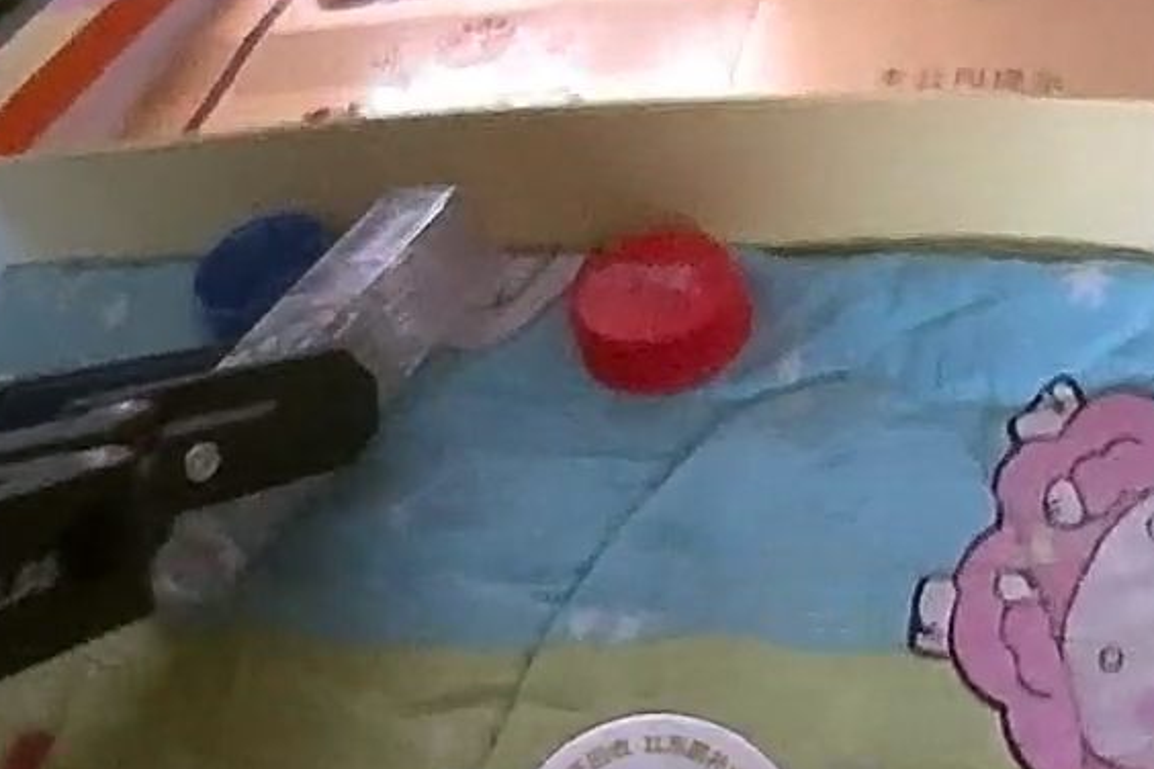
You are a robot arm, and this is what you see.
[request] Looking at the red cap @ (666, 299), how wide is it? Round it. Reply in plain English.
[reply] 3 centimeters, roughly.
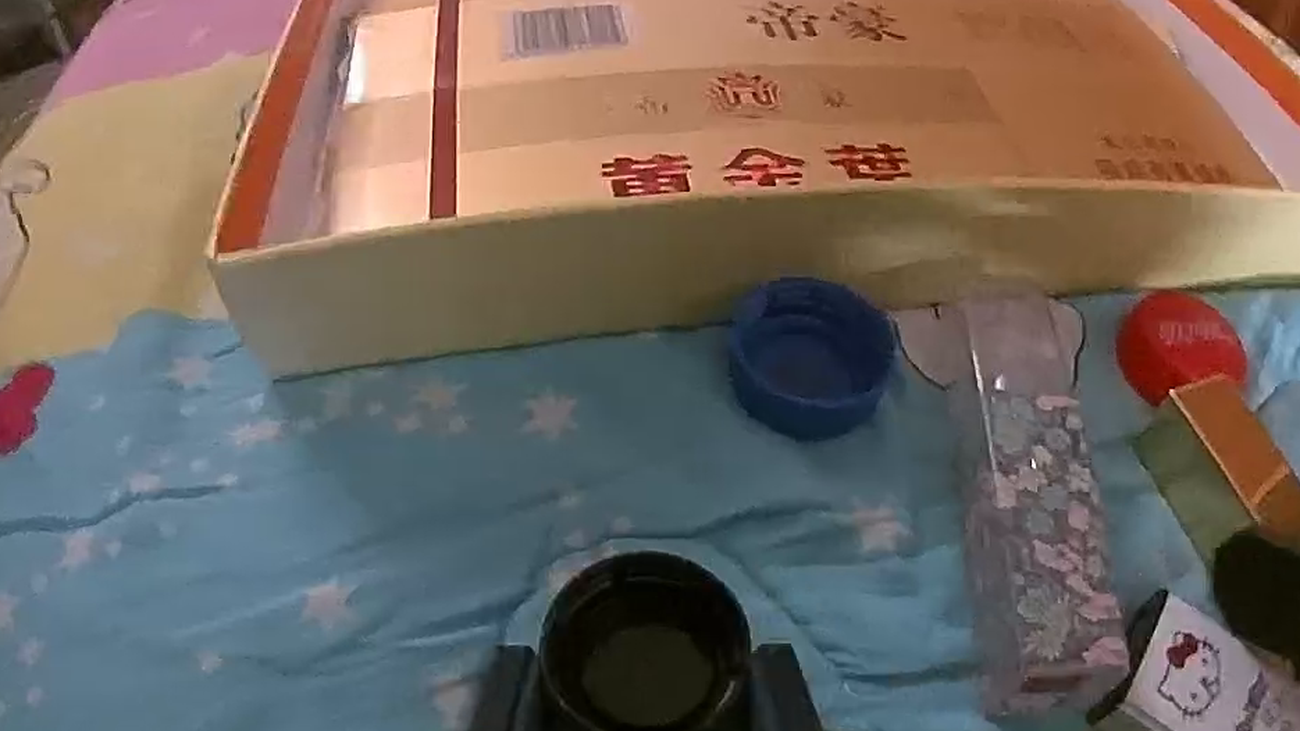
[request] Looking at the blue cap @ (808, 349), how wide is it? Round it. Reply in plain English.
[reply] 3 centimeters, roughly.
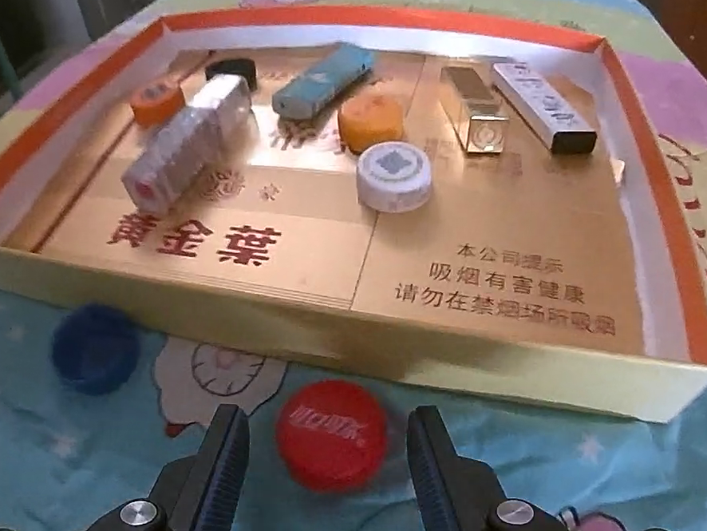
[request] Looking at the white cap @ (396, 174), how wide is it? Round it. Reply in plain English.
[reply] 3 centimeters, roughly.
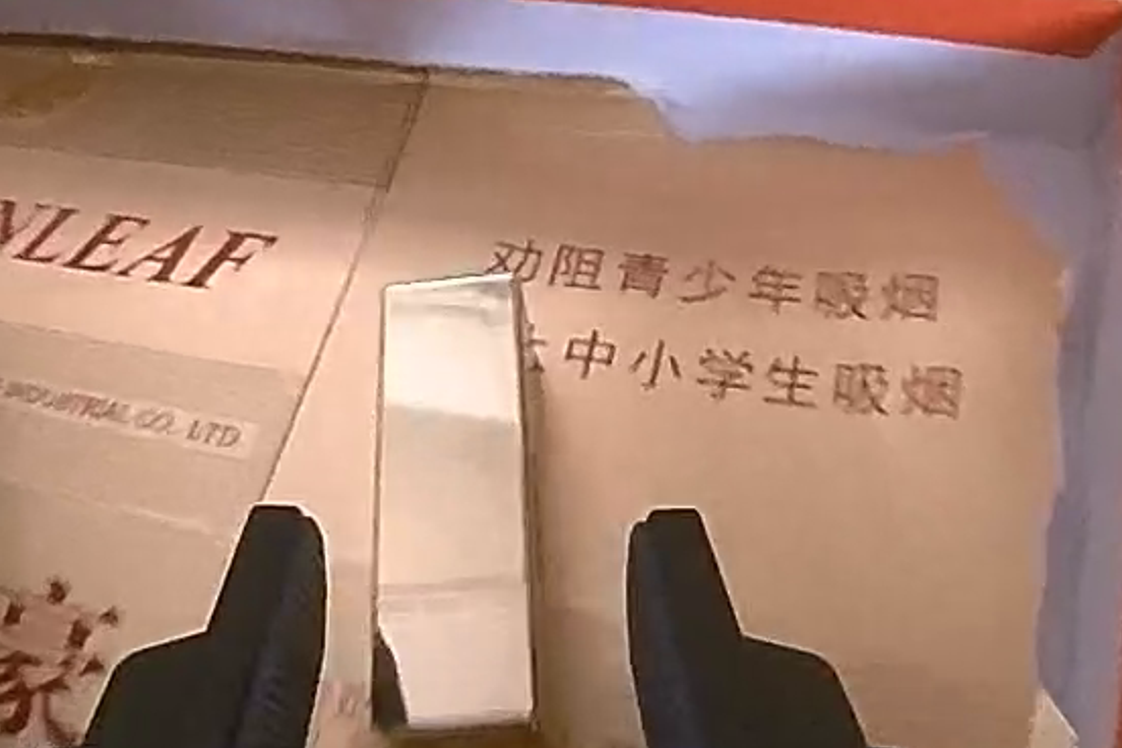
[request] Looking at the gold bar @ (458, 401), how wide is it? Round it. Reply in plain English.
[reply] 2 centimeters, roughly.
